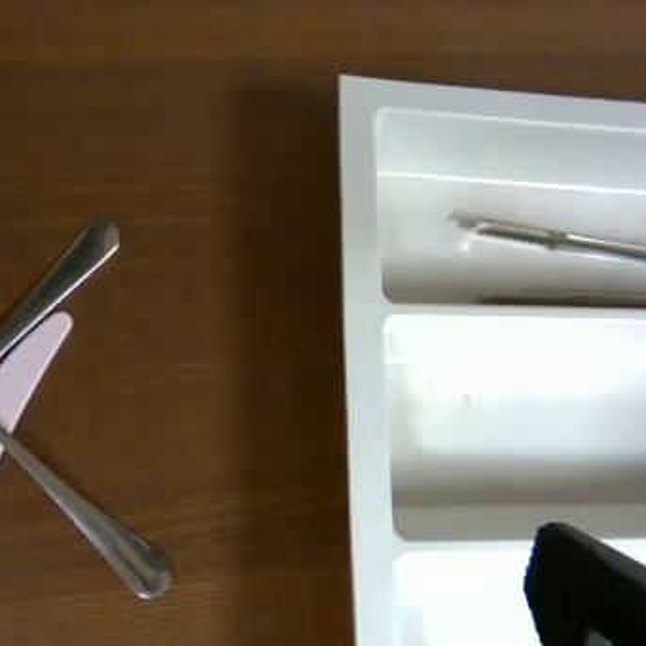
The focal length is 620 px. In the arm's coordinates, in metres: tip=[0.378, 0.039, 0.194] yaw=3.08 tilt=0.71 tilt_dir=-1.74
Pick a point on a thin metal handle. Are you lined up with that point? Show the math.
Thin metal handle: at (95, 245)
Spot straight below the gripper: (198, 519)
Gap right in the picture: about -0.057 m
Gap up in the picture: about 0.134 m
Picture right, in the arm's axes = (cos(yaw), sin(yaw)) = (cos(3.08), sin(3.08)) = (-0.998, 0.062)
Picture up, in the arm's axes = (-sin(yaw), cos(yaw)) = (-0.062, -0.998)
Move = gap right * picture right + gap up * picture up = -0.057 * (-0.998, 0.062) + 0.134 * (-0.062, -0.998) = (0.049, -0.137) m
Target = tip + move = (0.378, 0.039) + (0.049, -0.137) = (0.427, -0.098) m
Distance to move = sqrt(0.049^2 + (-0.137)^2) = 0.145 m
Lined up (within 0.02 m)? 0.145 >= 0.02, so no
